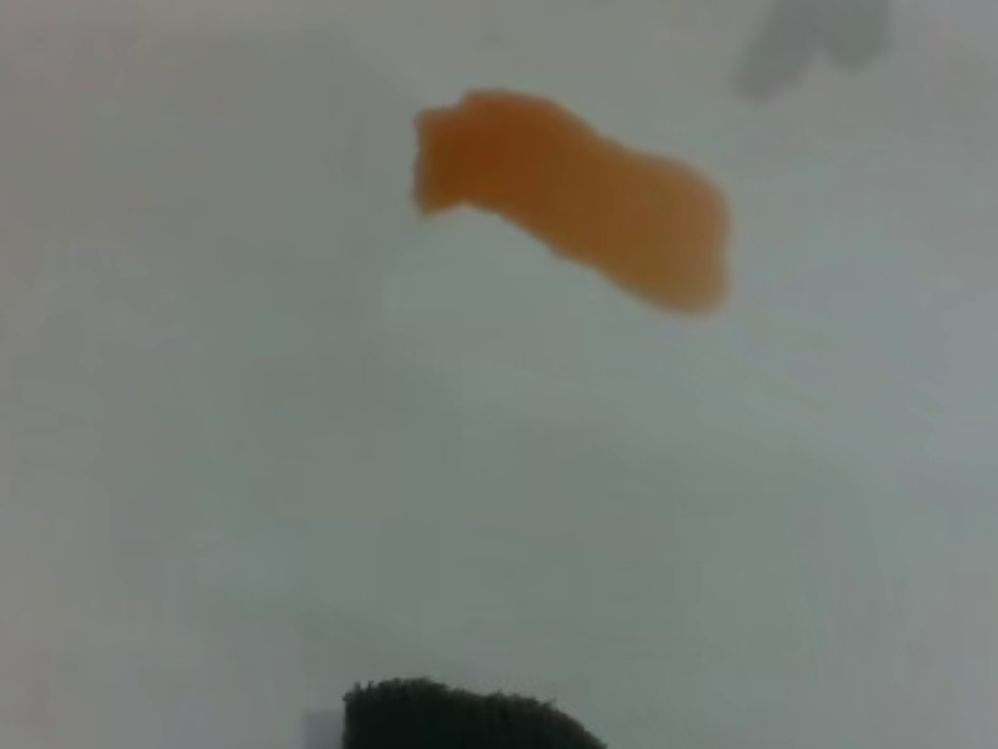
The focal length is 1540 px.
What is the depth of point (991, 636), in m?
0.257
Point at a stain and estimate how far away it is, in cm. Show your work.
Location: (628, 212)
Opposite edges: (416, 129), (726, 252)
Apparent span = √((726 - 416)² + (252 - 129)²) = 334 px
Physical span ≈ 6.0 cm
Depth = focal length × physical span / apparent span = 1540 × 6.0 / 334 = 27.7 cm
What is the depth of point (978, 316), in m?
0.290
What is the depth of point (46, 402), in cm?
23.5
